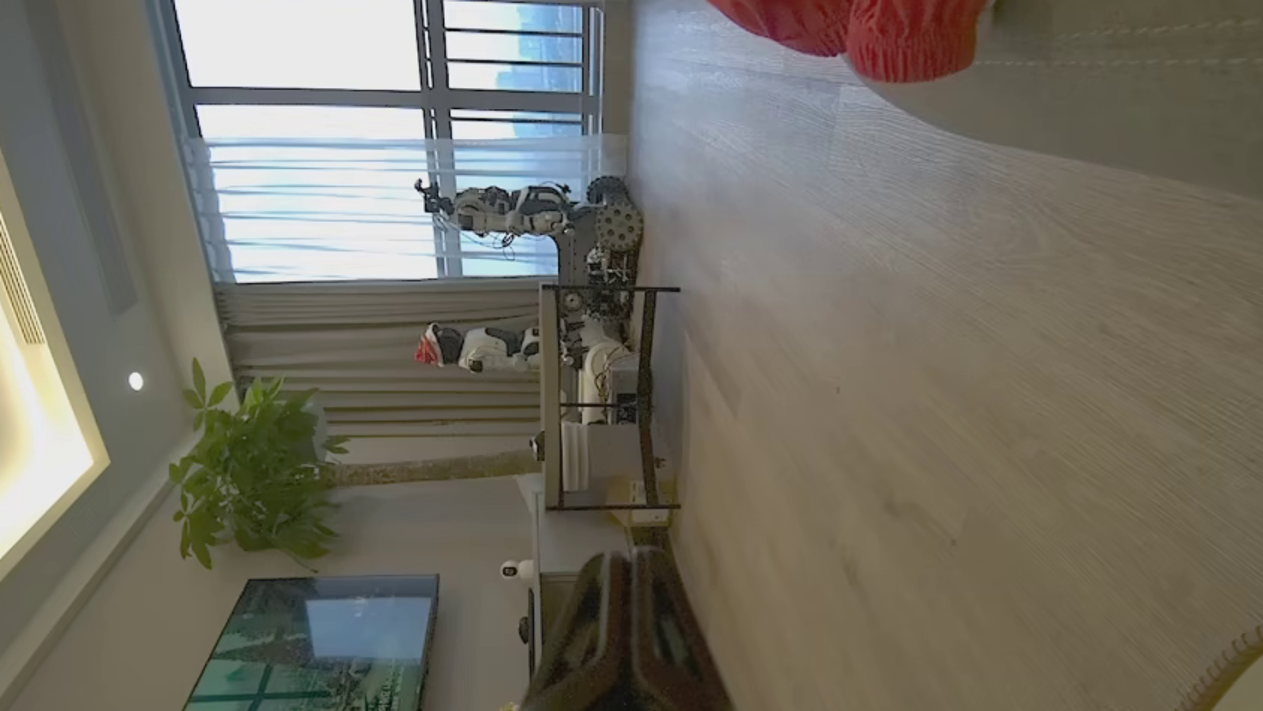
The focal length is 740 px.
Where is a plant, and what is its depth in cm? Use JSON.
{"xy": [255, 470], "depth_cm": 340.2}
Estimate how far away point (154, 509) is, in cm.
363.7
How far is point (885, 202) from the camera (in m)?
1.037
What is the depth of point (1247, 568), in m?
0.516
